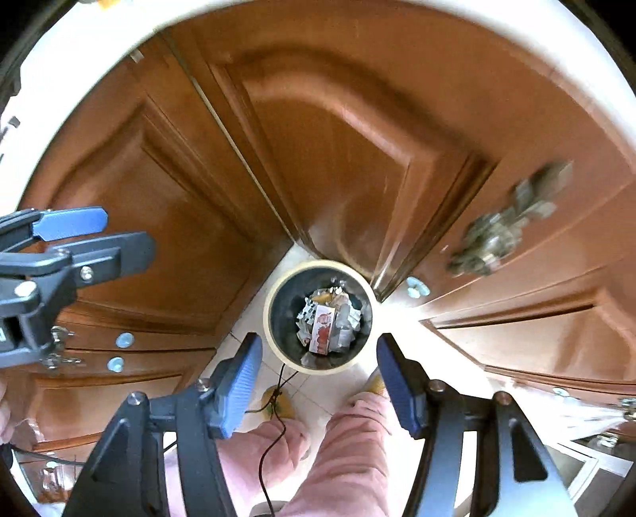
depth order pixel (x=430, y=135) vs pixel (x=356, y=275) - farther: Pixel (x=356, y=275)
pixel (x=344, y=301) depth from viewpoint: 0.657 m
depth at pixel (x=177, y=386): 0.602 m
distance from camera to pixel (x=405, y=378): 0.081 m
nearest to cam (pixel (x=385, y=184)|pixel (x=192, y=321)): Pixel (x=385, y=184)
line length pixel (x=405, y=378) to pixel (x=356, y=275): 0.427 m
